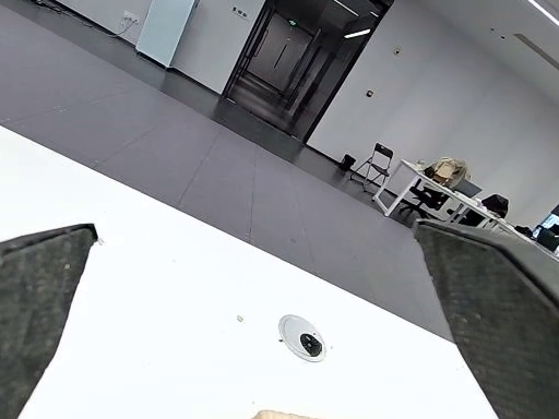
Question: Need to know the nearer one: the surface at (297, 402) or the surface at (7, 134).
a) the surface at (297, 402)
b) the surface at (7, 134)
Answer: a

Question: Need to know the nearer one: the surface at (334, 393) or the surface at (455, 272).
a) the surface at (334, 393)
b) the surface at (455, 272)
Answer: b

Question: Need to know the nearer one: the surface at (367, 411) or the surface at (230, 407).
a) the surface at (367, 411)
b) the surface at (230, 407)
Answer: b

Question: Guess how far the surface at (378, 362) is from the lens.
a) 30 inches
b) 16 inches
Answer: b

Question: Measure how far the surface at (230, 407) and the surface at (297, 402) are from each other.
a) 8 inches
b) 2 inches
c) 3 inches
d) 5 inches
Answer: c

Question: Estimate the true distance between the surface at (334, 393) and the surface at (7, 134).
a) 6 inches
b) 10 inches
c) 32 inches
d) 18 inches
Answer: d

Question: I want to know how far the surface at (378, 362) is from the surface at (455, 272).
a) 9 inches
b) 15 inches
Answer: b

